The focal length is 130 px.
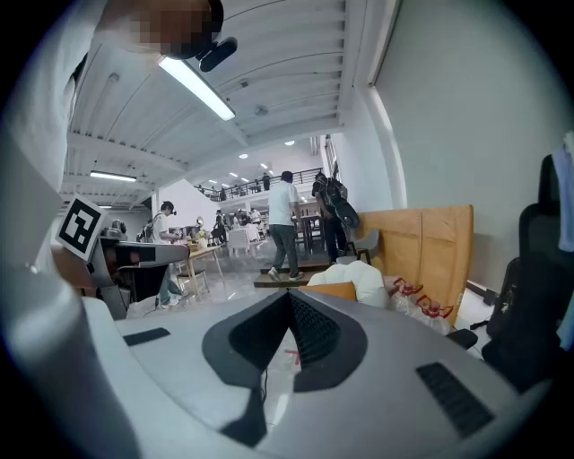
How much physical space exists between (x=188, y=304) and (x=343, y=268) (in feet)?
7.554

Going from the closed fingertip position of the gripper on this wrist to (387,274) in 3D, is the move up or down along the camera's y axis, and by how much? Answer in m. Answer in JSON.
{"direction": "down", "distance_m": 0.522}

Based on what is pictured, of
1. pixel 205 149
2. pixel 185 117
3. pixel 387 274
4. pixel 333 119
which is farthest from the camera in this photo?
pixel 205 149

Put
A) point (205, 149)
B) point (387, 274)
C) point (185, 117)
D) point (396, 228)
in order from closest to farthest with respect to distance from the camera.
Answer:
point (396, 228)
point (387, 274)
point (185, 117)
point (205, 149)

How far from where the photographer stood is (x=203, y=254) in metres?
2.039

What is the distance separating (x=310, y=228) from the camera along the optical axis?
345.9 cm

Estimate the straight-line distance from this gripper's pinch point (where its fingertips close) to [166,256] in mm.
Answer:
167

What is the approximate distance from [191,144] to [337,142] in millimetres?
3356

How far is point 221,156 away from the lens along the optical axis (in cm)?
275.5

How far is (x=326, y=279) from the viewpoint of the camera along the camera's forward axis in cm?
134.2

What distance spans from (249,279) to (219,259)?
1.304 m

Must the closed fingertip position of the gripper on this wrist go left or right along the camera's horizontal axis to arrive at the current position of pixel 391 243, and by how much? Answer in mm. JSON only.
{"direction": "right", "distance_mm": 1074}

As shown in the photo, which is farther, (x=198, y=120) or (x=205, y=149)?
(x=205, y=149)

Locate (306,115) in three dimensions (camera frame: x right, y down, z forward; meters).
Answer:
(0.318, -2.056, 2.118)

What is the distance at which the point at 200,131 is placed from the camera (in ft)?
6.476

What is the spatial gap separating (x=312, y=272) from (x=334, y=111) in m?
3.008

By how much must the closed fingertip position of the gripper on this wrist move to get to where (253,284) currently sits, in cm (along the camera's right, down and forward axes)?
(-63.8, 102.0, 217.3)

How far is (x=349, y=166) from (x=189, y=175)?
13.333 feet

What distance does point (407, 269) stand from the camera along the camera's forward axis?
0.936m

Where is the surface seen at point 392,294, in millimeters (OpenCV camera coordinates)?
(781, 527, 815)

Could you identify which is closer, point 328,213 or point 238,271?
point 328,213

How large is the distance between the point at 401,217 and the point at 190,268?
272.8 centimetres

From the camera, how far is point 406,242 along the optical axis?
95.0cm

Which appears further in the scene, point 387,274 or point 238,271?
point 238,271

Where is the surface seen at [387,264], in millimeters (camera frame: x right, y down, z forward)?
(1116, 452, 1306)

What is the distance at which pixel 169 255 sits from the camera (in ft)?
0.489

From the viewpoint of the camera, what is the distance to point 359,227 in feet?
7.353
